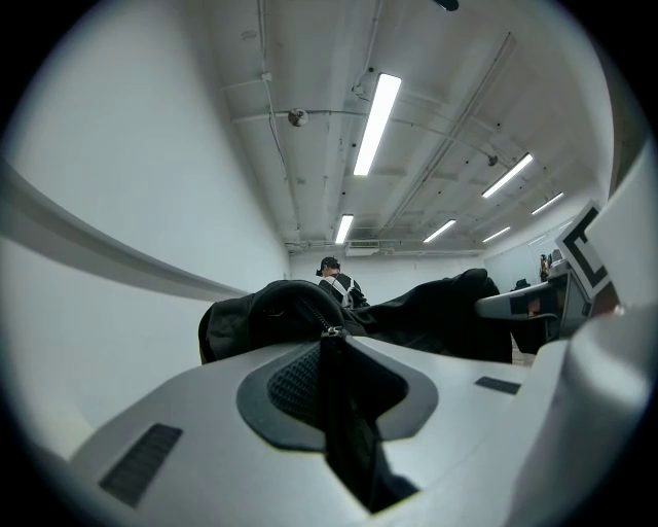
- the point at (380, 207) vs the point at (302, 185) closest: the point at (302, 185)
- the point at (385, 245) depth from viewpoint: 4.24 metres
- distance between the point at (205, 188) and the point at (288, 235): 2.59 metres
- distance between the point at (302, 185) and the point at (385, 245): 2.84 metres
